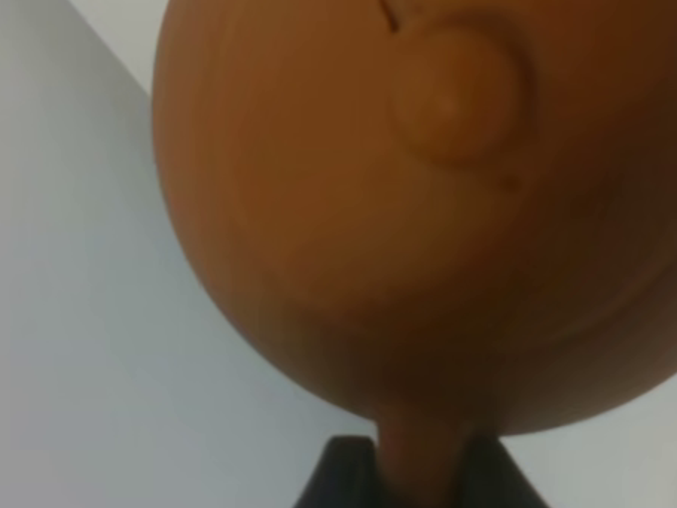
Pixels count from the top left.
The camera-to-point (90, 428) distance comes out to 41 centimeters.
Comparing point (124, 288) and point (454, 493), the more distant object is point (124, 288).
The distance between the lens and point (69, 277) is 42 centimeters.
